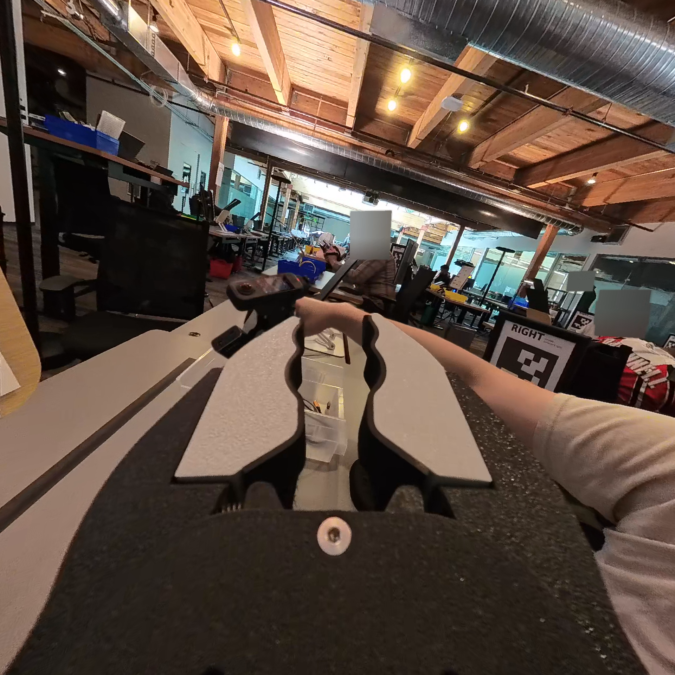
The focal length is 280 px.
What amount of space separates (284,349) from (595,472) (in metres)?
0.42

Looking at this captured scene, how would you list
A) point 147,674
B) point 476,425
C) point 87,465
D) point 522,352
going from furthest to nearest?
1. point 522,352
2. point 87,465
3. point 476,425
4. point 147,674

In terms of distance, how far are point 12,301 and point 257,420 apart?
0.38m

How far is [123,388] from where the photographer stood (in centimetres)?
53.7

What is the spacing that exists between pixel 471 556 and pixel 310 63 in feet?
19.67

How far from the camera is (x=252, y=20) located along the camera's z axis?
3.18 m

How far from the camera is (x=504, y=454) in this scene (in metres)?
0.07

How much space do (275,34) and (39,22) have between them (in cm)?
383.5

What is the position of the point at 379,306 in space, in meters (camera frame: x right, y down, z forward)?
(0.343, -0.257, 2.310)

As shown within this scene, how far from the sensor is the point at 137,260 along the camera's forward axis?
1.42 m

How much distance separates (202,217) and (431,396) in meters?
4.31

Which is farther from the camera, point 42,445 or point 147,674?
point 42,445

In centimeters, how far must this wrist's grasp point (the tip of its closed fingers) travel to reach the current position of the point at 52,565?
38.2

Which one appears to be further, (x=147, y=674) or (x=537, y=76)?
(x=537, y=76)

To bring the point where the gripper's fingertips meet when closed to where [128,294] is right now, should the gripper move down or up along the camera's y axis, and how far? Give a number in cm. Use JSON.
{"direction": "up", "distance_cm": 21.0}

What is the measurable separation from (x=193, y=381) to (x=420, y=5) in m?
2.67

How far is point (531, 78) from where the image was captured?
10.694 ft

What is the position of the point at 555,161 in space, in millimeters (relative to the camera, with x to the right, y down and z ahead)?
(3788, -3044, 4910)

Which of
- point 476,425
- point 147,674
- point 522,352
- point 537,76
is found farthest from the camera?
point 537,76

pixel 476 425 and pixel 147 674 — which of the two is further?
pixel 476 425

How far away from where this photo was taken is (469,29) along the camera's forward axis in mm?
1864

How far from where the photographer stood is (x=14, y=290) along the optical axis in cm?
233.5

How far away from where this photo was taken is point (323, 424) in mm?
472

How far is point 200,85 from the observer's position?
4.96 metres

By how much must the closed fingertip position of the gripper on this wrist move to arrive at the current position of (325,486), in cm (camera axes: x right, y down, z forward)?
(-1.8, 24.8, 31.2)

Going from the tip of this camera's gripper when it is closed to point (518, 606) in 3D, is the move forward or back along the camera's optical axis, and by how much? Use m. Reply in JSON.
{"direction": "back", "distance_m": 0.102}

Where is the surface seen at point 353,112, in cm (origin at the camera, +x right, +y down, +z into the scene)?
(25.4, -364.6, 459.3)
